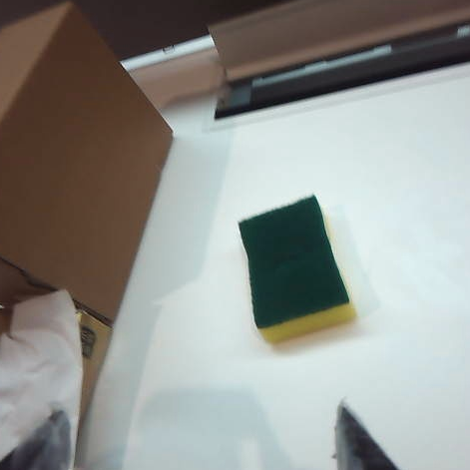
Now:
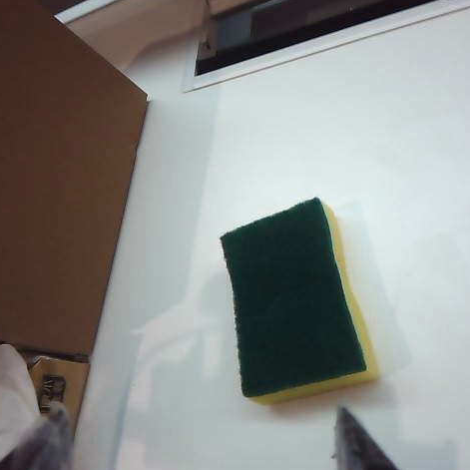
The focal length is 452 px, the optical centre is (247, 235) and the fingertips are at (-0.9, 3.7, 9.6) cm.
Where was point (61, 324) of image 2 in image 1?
[97, 289]
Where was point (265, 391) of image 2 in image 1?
[273, 323]
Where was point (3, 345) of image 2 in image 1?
[57, 292]
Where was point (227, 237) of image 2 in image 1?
[243, 223]
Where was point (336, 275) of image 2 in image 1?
[328, 245]
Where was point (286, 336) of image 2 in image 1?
[290, 285]
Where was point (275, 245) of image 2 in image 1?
[282, 227]
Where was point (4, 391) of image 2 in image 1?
[49, 333]
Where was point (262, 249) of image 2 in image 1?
[272, 230]
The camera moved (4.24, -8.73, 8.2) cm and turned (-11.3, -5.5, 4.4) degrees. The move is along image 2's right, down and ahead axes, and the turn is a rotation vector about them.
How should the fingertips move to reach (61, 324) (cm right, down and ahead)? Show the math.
In image 1: (97, 289)
Lens distortion: small
With the camera's turn undone = (97, 289) rotated by (11.3, 5.5, -4.4) degrees = (146, 209)
Shift in y = 209 − 324 = -115 px
Pixels from centre = 209 − 235 = -26 px
Depth = (focal length × move down − pixels from centre × move ahead) / shift = (452 × (-8.73) − (-26) × 8.2) / (-115) = (-3945.96 − (-213.2)) / (-115) = -3732.76 / (-115) = 32.5 cm
Right of the camera = (x − centre x) × depth / focal length = (61 − 247) × 32.5 / 452 = -13.4 cm
Down from the camera = (y − centre y) × depth / focal length = (324 − 235) × 32.5 / 452 = 6.4 cm
From the fingertips = (right, down, depth) − fingertips = (-13.4, 6.4, 32.5) − (-0.9, 3.7, 9.6) = (-12.5, 2.7, 22.9) cm
Would the fingertips close on that exact spot? no
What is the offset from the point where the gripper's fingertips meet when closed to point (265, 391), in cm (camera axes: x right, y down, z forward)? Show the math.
In image 1: (273, 323)
Lens distortion: small
With the camera's turn undone = (273, 323) rotated by (11.3, 5.5, -4.4) degrees = (319, 229)
Shift in y = 229 − 391 = -162 px
Pixels from centre = 229 − 235 = -6 px
Depth = (focal length × move down − pixels from centre × move ahead) / shift = (452 × (-8.73) − (-6) × 8.2) / (-162) = (-3945.96 − (-49.2)) / (-162) = -3896.76 / (-162) = 24.1 cm
Right of the camera = (x − centre x) × depth / focal length = (265 − 247) × 24.1 / 452 = 1.0 cm
Down from the camera = (y − centre y) × depth / focal length = (391 − 235) × 24.1 / 452 = 8.3 cm
From the fingertips = (right, down, depth) − fingertips = (1.0, 8.3, 24.1) − (-0.9, 3.7, 9.6) = (1.9, 4.6, 14.5) cm
Would the fingertips close on that exact spot? no
